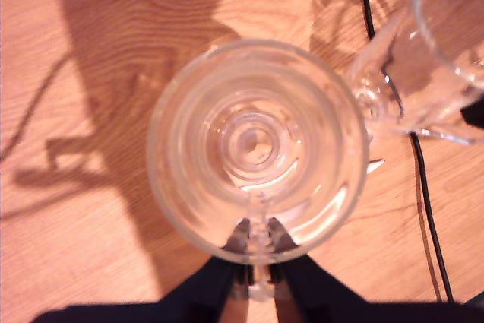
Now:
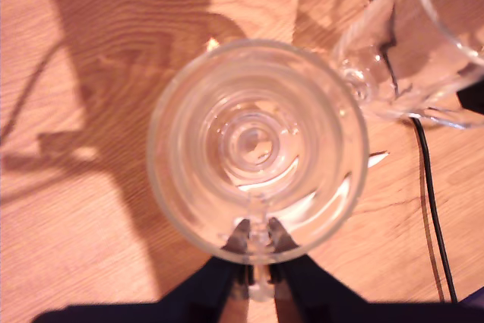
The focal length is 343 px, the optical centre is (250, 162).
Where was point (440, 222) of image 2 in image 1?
[436, 228]
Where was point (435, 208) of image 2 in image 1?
[431, 215]
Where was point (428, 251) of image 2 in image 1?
[426, 256]
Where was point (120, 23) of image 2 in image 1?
[126, 39]
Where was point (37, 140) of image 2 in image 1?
[47, 149]
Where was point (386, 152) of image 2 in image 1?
[382, 160]
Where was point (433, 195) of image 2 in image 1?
[429, 202]
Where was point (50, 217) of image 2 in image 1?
[57, 223]
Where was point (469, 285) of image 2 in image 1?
[467, 291]
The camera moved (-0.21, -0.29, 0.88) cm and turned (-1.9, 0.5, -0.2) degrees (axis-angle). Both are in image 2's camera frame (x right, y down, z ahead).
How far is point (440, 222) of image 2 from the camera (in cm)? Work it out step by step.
Same point in image 1: (436, 228)
Lens distortion: small
With the camera's turn undone = (436, 228) rotated by (1.9, -0.5, 0.2) degrees = (431, 217)
Parallax in x = 431 - 440 = -9 px, too small to triangulate
Estimated depth ≈ 28.1 cm
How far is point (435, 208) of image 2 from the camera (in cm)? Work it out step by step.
Same point in image 1: (431, 215)
Lens distortion: small
With the camera's turn undone = (431, 215) rotated by (1.9, -0.5, 0.2) degrees = (426, 204)
Parallax in x = 426 - 435 = -9 px, too small to triangulate
Estimated depth ≈ 27.0 cm
